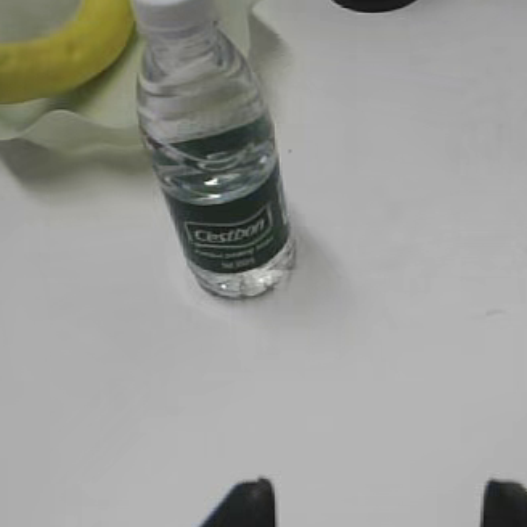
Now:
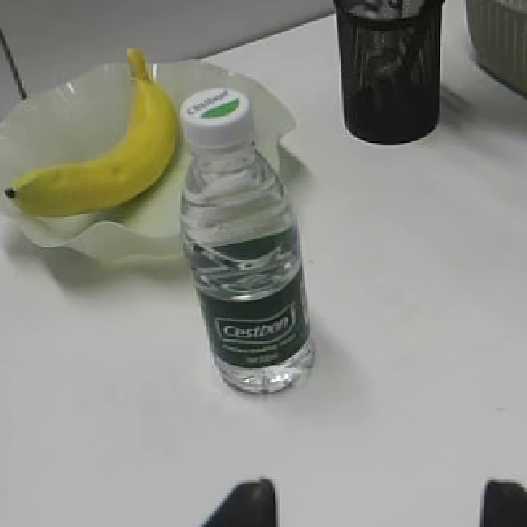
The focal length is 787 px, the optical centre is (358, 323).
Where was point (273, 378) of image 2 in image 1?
[252, 282]
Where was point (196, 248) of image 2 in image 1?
[156, 145]
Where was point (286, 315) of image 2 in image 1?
[262, 217]
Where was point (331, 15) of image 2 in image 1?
out of view
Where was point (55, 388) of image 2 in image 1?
[19, 295]
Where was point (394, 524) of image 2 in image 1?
[381, 436]
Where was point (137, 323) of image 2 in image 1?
[103, 222]
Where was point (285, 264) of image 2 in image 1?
[259, 158]
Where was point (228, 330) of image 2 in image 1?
[200, 234]
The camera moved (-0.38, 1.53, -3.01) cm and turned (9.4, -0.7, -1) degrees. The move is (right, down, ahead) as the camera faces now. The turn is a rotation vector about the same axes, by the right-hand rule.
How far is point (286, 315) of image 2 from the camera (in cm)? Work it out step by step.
Match in image 1: (262, 217)
Lens distortion: small
With the camera's turn undone = (262, 217) rotated by (-9.4, 0.7, 1) degrees = (273, 345)
Parallax in y = 345 - 315 = 30 px
Pixels from centre = 345 - 323 = 22 px
Depth = (focal length · move down - pixels from centre · move ahead) / parallax = (787 · 1.53 - 22 · (-3.01)) / 30 = (1204.11 - (-66.22)) / 30 = 1270.33 / 30 = 42.3 cm
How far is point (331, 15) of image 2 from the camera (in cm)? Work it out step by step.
Match in image 1: out of view, so can't triangulate
Estimated depth ≈ 78.0 cm
